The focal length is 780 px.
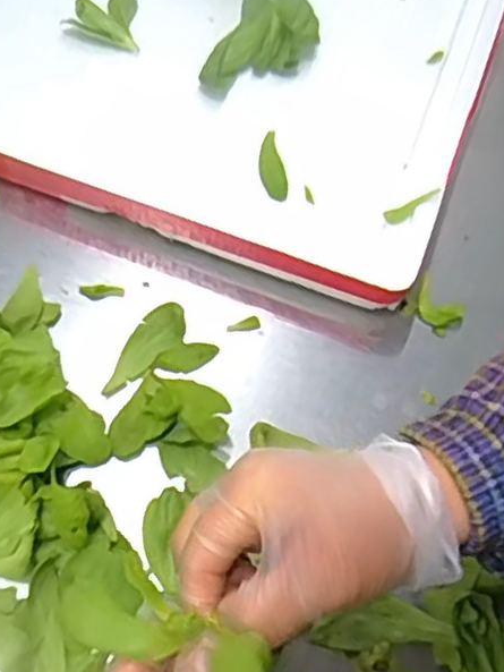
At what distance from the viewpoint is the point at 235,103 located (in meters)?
0.605

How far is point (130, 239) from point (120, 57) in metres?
0.150

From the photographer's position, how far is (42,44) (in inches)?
23.45

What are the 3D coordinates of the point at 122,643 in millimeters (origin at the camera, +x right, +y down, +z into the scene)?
(-51, 121, 301)

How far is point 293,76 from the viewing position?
603 mm

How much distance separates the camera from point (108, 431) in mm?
483

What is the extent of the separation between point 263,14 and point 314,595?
0.452 m

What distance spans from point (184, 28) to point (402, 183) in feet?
0.700

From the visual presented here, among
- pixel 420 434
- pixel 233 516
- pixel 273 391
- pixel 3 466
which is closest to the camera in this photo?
pixel 233 516

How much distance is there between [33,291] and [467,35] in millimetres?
388

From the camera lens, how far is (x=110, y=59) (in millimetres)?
602

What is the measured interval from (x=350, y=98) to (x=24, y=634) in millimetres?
436

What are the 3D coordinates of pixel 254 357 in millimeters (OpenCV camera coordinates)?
(1, 15, 518)

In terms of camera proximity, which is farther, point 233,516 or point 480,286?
point 480,286

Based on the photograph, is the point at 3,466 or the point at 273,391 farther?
the point at 273,391

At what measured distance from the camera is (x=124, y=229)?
0.558 meters

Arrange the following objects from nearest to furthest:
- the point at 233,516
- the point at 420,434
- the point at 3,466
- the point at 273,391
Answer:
1. the point at 233,516
2. the point at 420,434
3. the point at 3,466
4. the point at 273,391

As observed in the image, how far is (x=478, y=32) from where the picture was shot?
639 mm

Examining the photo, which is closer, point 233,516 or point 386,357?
point 233,516

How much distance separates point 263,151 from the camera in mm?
563

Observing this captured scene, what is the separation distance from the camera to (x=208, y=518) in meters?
0.316

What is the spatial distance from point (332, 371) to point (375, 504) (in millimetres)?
217

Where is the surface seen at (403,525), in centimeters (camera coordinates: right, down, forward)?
(5.8, 7.3, 30.8)
